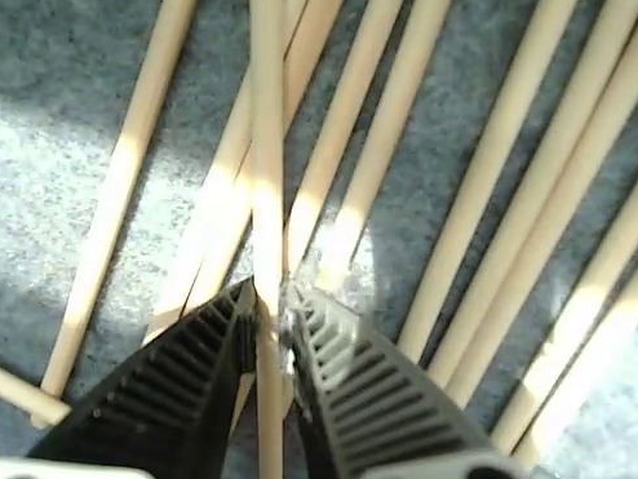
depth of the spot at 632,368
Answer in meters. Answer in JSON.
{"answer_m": 0.153}
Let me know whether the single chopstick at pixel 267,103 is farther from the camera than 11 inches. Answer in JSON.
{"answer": false}
